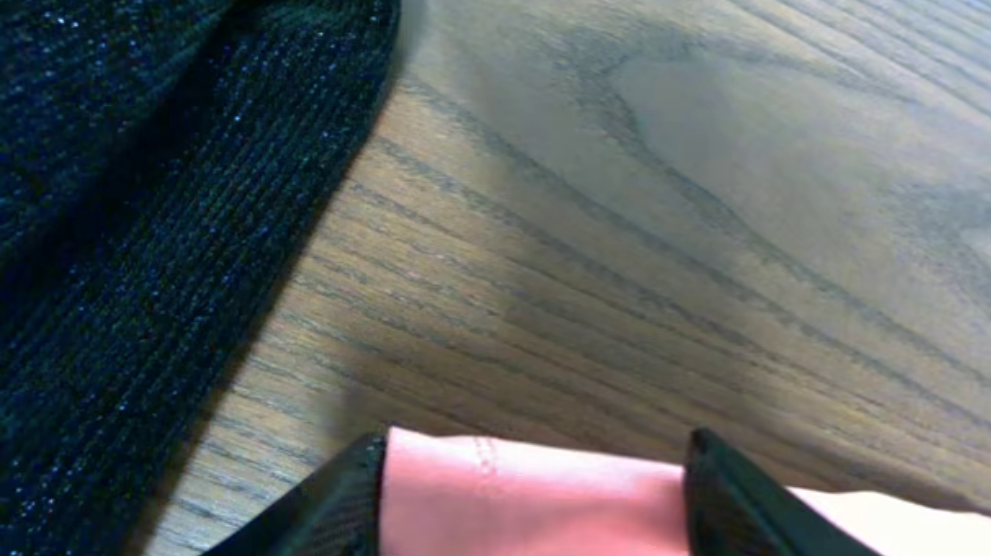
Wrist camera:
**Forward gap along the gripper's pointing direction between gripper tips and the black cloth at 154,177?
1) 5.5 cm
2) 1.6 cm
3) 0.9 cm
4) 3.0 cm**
4

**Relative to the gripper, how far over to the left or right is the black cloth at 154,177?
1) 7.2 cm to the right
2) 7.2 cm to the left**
2

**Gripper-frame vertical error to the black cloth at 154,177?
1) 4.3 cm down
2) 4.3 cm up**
2

